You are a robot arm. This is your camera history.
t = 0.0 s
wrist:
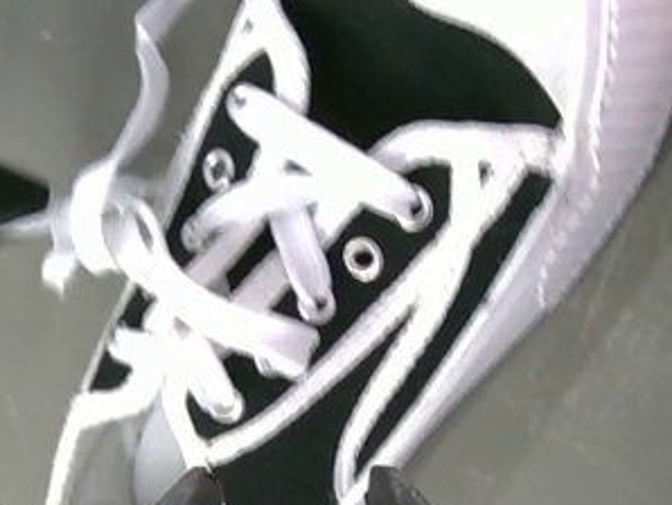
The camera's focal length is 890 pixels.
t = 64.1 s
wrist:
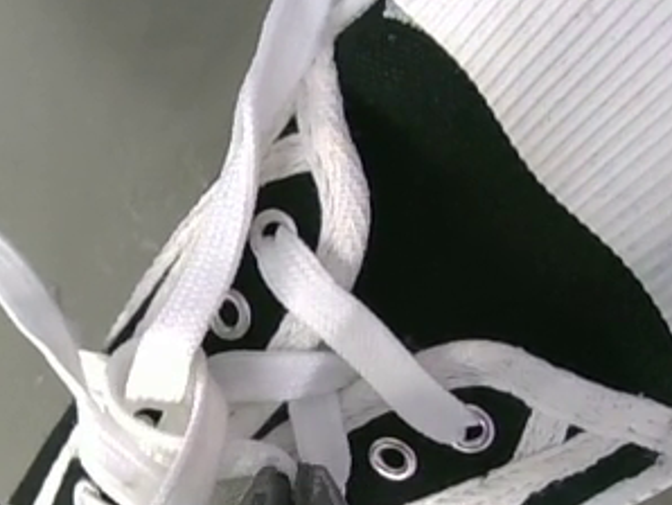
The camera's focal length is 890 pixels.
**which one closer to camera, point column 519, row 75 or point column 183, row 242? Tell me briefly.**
Point column 519, row 75.

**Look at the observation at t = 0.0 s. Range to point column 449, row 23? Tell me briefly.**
18.5 centimeters.

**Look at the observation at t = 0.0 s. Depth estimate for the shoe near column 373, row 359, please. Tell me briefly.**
Around 19.9 centimeters.

